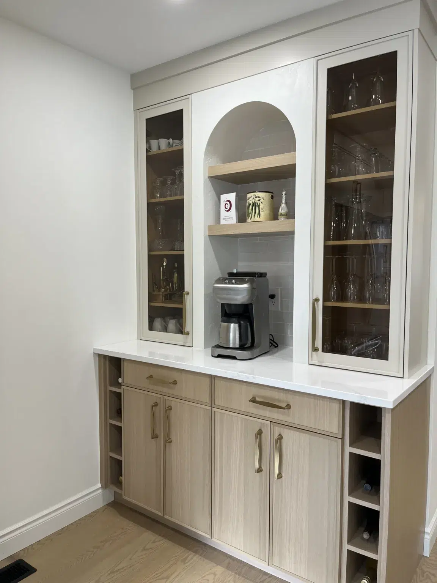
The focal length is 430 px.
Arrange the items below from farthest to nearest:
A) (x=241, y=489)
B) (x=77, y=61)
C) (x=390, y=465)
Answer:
(x=77, y=61), (x=241, y=489), (x=390, y=465)

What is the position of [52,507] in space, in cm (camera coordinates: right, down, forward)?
(-89, 116, 232)

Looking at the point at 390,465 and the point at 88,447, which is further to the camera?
the point at 88,447

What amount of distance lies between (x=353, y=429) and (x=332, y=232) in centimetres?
89

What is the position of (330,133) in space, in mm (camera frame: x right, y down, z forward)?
(523, -740, 2016)

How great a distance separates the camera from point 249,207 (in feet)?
7.78

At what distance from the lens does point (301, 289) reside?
2125mm

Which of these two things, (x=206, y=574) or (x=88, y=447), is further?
(x=88, y=447)

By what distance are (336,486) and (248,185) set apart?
1800 mm

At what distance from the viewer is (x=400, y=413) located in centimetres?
169

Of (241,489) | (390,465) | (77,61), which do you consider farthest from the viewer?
(77,61)

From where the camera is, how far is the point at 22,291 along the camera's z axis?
7.07 ft

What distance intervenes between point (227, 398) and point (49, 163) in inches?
59.7

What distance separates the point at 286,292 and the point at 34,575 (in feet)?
6.28

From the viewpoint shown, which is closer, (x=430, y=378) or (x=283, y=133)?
(x=430, y=378)

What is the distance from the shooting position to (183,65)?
247cm

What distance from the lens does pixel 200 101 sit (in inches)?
96.0

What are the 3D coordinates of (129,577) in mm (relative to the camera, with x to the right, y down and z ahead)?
(-409, 1315, 1982)

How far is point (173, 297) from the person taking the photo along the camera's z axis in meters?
2.64

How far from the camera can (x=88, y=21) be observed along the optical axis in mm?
2102

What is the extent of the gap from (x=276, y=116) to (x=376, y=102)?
71 centimetres

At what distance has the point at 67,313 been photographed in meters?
2.38

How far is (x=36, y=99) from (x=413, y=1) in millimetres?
1789
